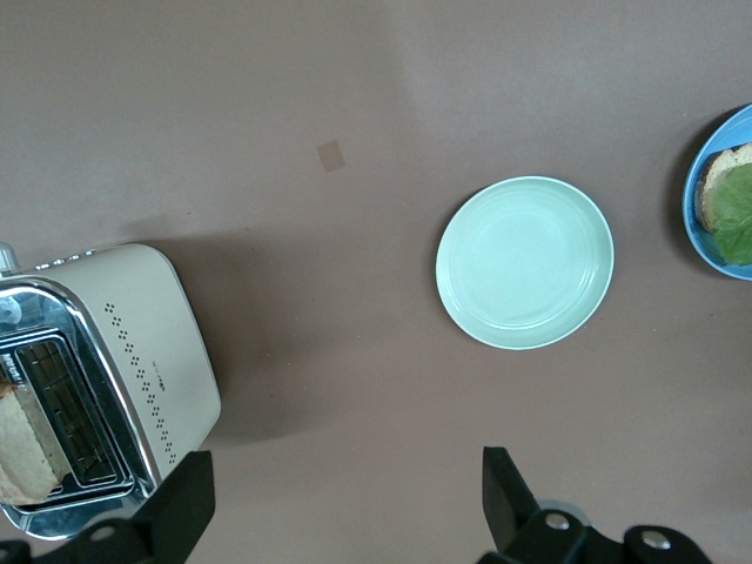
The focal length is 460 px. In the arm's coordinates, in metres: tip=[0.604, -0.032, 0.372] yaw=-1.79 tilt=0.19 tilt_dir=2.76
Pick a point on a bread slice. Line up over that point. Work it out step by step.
Bread slice: pixel (35, 464)
Where the gripper would land: (380, 250)
Gap right in the picture ≈ -0.291 m
Gap up in the picture ≈ -0.142 m
Picture right, in the arm's axes = (cos(yaw), sin(yaw)) = (cos(-1.79), sin(-1.79)) = (-0.217, -0.976)
Picture up, in the arm's axes = (-sin(yaw), cos(yaw)) = (0.976, -0.217)
Move = gap right × picture right + gap up × picture up = -0.291 × (-0.217, -0.976) + (-0.142) × (0.976, -0.217) = (-0.075, 0.315) m
New position = tip + move = (0.604, -0.032) + (-0.075, 0.315) = (0.529, 0.283) m
Length of the move = √((-0.075)² + 0.315²) = 0.324 m
Lined up before moving (within 0.02 m)? 0.324 ≥ 0.02, so no
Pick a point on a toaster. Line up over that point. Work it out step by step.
Toaster: pixel (100, 337)
Where the gripper would land: (380, 250)
Gap right in the picture ≈ -0.230 m
Gap up in the picture ≈ -0.035 m
Picture right, in the arm's axes = (cos(yaw), sin(yaw)) = (cos(-1.79), sin(-1.79)) = (-0.217, -0.976)
Picture up, in the arm's axes = (-sin(yaw), cos(yaw)) = (0.976, -0.217)
Move = gap right × picture right + gap up × picture up = -0.230 × (-0.217, -0.976) + (-0.035) × (0.976, -0.217) = (0.016, 0.232) m
New position = tip + move = (0.604, -0.032) + (0.016, 0.232) = (0.620, 0.200) m
Length of the move = √(0.016² + 0.232²) = 0.233 m
Lined up before moving (within 0.02 m)? 0.233 ≥ 0.02, so no
